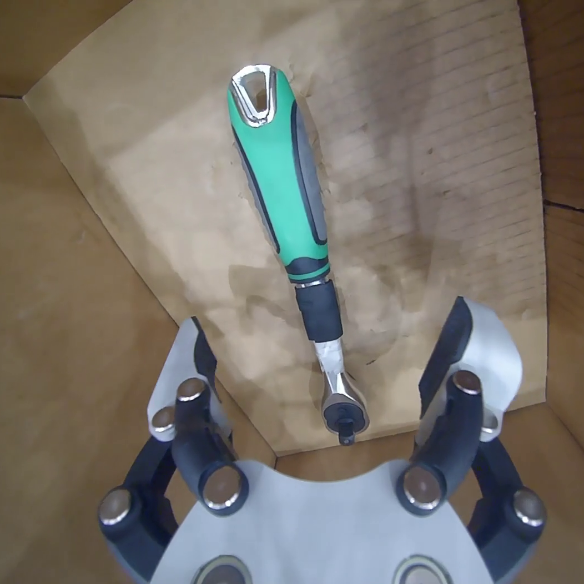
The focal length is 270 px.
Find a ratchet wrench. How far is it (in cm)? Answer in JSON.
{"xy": [288, 222], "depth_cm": 11.9}
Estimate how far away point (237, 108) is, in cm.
10.1
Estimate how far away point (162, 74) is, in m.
0.111
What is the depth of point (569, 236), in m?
0.115
